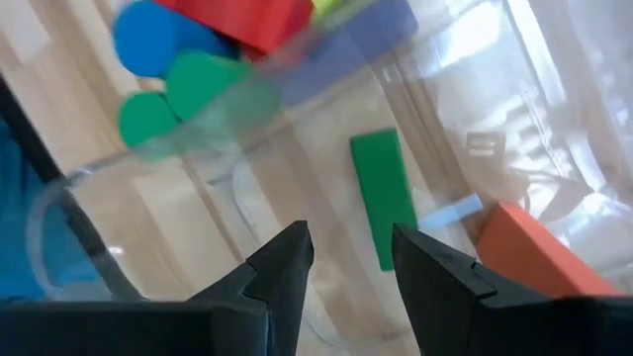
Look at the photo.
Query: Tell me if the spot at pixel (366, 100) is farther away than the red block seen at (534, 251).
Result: yep
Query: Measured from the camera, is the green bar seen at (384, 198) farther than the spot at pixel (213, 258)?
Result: nope
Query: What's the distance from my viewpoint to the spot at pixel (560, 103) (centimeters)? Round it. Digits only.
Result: 15
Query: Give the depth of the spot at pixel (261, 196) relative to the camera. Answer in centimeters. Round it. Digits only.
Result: 20
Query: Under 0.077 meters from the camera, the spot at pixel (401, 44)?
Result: nope
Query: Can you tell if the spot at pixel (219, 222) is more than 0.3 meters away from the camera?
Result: nope
